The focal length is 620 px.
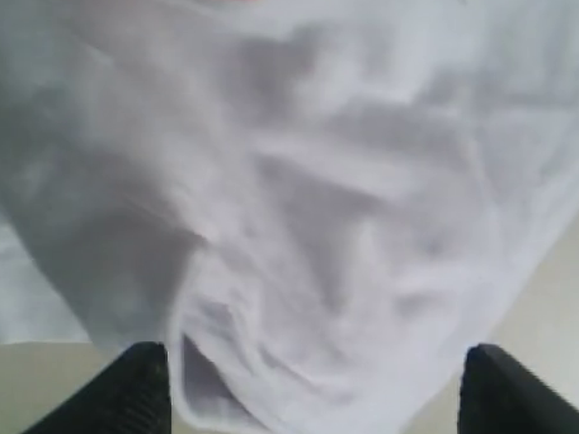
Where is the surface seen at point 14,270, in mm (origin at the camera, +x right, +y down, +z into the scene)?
(-85, 17, 199)

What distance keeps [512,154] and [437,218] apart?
0.031 m

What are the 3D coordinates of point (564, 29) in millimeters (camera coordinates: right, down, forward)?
(79, -54, 177)

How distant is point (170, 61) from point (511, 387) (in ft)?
0.383

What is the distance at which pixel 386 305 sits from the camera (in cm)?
21.0

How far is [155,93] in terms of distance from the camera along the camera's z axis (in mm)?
168

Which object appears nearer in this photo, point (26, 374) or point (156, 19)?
point (156, 19)

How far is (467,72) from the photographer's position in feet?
0.596

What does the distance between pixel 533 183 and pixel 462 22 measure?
59mm

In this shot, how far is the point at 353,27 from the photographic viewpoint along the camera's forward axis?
0.164 meters

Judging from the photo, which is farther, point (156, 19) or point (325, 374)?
point (325, 374)

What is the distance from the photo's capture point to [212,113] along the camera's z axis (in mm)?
173

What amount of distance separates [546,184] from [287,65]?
0.310ft

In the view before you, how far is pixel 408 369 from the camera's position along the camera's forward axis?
223 mm

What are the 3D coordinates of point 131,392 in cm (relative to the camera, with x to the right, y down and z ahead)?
(-2.4, 2.7, 9.7)

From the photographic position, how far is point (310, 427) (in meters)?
0.222

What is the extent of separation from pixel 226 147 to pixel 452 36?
0.071m

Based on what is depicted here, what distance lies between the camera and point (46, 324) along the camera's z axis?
0.681 feet

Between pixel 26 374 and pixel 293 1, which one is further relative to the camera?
pixel 26 374

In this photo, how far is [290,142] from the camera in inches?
7.15
